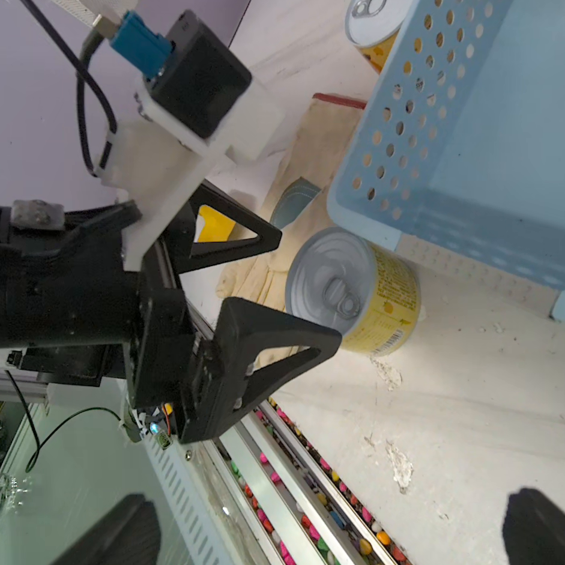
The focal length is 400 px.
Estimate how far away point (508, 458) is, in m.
0.228
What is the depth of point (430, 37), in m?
0.256
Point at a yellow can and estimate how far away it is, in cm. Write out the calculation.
Pixel: (351, 287)
Opposite edges: (292, 263), (415, 324)
Size in pixels = √((415 − 292)² + (324 − 263)²) = 137 px
Actual size ≈ 9.5 cm
Distance = focal length × actual size / size in pixels = 400 × 9.5 / 137 = 27.7 cm
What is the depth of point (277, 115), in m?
0.169
